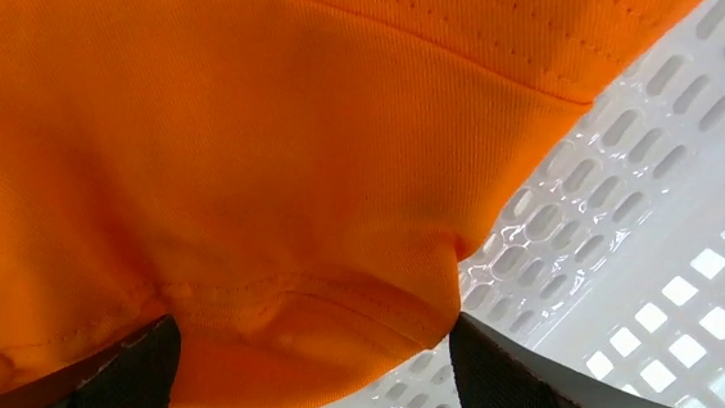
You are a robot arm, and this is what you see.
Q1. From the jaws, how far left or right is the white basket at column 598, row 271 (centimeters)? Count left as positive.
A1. -9.6

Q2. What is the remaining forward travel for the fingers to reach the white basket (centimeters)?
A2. 2.0

